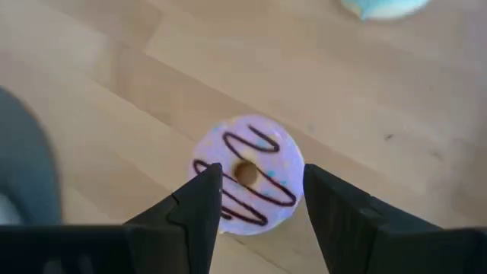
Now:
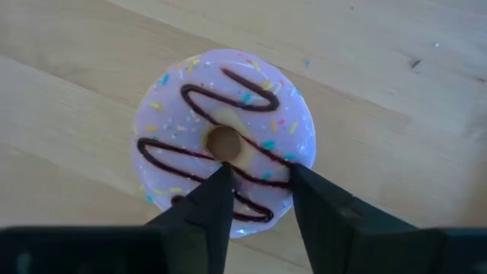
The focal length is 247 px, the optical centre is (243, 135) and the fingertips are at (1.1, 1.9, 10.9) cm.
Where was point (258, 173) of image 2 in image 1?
[261, 191]
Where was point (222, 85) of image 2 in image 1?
[247, 134]
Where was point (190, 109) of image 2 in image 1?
[226, 146]
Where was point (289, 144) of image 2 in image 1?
[283, 175]
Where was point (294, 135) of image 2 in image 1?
[287, 169]
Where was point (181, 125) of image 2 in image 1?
[220, 156]
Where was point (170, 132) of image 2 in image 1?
[213, 158]
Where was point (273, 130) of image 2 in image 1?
[274, 164]
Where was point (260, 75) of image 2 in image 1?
[271, 131]
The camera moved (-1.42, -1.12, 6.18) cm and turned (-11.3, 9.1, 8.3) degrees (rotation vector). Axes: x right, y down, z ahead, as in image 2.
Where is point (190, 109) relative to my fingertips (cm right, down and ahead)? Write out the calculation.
In image 1: (226, 146)
Lens distortion: small
Corrected for the turn = (226, 146) rotated by (11.3, -9.1, -8.3) degrees = (184, 102)
Disparity in y = 102 − 109 = -7 px, too small to triangulate
Estimated depth ≈ 10.0 cm
Right of the camera = (x − centre x) × depth / focal length = (190 − 243) × 10.0 / 247 = -2.1 cm
Down from the camera = (y − centre y) × depth / focal length = (109 − 135) × 10.0 / 247 = -1.1 cm
Offset = (right, down, depth) − fingertips = (-2.1, -1.1, 10.0) − (1.1, 1.9, 10.9) = (-3.2, -3.0, -0.9) cm
Between the fingers? no
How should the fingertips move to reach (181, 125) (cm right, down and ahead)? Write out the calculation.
In image 1: (220, 156)
Lens distortion: small, but the shift is too small to rely on once the turn is undone
Estimated depth ≈ 10.1 cm
Right of the camera = (x − centre x) × depth / focal length = (181 − 243) × 10.1 / 247 = -2.5 cm
Down from the camera = (y − centre y) × depth / focal length = (125 − 135) × 10.1 / 247 = -0.4 cm
Offset = (right, down, depth) − fingertips = (-2.5, -0.4, 10.1) − (1.1, 1.9, 10.9) = (-3.6, -2.3, -0.8) cm
Between the fingers? no
